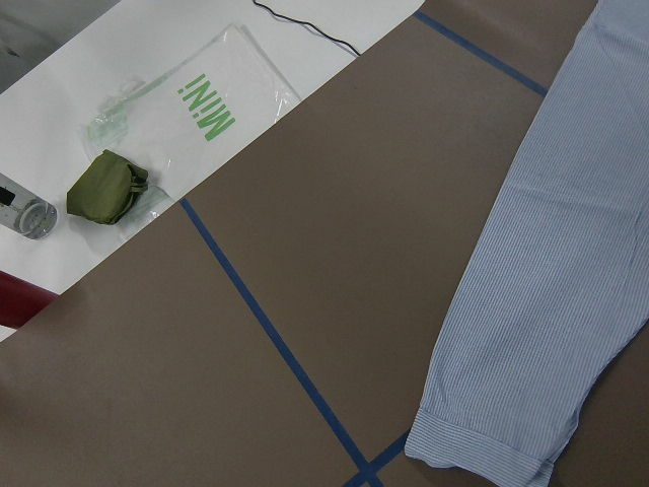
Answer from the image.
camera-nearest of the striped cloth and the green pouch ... the striped cloth
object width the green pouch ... 11 centimeters
